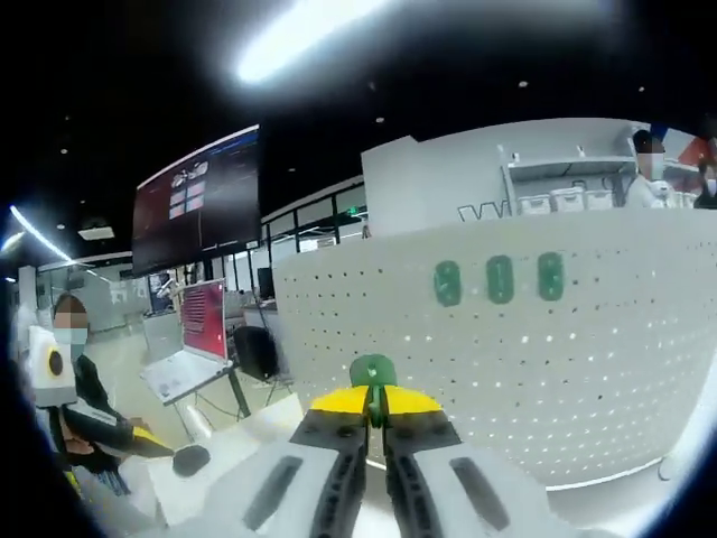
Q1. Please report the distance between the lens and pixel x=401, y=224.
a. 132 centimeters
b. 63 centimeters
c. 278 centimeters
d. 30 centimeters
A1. c

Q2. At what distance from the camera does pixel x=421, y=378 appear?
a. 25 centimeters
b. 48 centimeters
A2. a

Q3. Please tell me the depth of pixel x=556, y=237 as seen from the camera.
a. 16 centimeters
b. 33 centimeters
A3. a

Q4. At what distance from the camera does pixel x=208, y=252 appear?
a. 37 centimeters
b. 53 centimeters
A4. b

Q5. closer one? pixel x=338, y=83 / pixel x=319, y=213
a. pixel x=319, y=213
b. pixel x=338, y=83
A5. b

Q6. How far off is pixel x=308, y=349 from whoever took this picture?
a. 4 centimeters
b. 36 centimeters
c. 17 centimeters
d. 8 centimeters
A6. b

